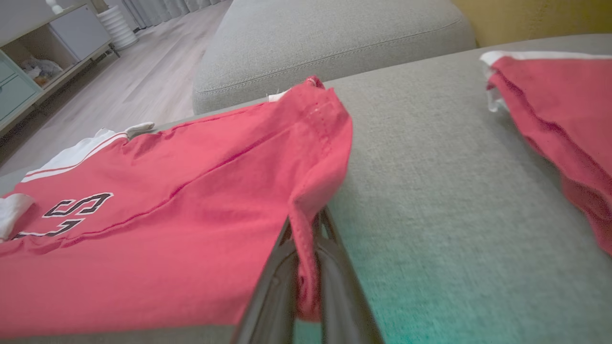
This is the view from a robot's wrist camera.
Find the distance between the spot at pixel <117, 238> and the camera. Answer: 15.1 cm
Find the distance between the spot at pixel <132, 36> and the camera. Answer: 252.1 cm
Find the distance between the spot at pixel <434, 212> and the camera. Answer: 12.9 cm
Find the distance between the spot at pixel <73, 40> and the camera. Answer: 184.1 cm
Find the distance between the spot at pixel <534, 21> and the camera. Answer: 32.5 cm
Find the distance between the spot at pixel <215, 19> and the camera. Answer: 227.0 cm
